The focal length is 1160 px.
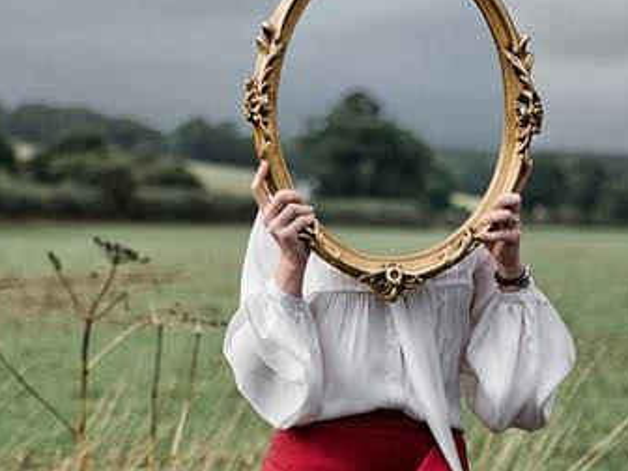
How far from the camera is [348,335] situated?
7.53 feet

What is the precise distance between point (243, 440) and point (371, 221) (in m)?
5.40

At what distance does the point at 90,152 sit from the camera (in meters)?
30.8

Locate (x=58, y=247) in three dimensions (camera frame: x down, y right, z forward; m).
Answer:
(0.30, -6.23, 28.00)

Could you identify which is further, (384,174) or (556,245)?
(556,245)

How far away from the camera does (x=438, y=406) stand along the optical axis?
2.28m

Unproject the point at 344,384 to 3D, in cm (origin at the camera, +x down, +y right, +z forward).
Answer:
(29, 6, 229)

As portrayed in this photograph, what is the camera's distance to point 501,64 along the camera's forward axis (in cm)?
245

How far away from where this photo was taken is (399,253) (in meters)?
2.32

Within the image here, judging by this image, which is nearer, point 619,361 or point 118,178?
point 619,361

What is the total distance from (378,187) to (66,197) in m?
28.7

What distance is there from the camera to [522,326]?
2343 mm

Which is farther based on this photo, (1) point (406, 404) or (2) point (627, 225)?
(2) point (627, 225)

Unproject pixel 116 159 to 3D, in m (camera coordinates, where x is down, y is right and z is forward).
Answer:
(-1.99, -5.19, 30.22)

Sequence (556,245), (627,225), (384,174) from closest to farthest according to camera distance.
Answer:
(384,174), (627,225), (556,245)

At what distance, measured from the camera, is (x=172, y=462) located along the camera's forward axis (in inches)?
134

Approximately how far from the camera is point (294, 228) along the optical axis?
216cm

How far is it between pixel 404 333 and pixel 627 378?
10.1 m

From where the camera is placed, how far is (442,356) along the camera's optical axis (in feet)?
7.86

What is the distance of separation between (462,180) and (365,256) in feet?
1.13

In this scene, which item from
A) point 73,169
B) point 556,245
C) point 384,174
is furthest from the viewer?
point 73,169

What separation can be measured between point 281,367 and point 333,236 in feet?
0.91

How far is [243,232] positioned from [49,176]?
633cm
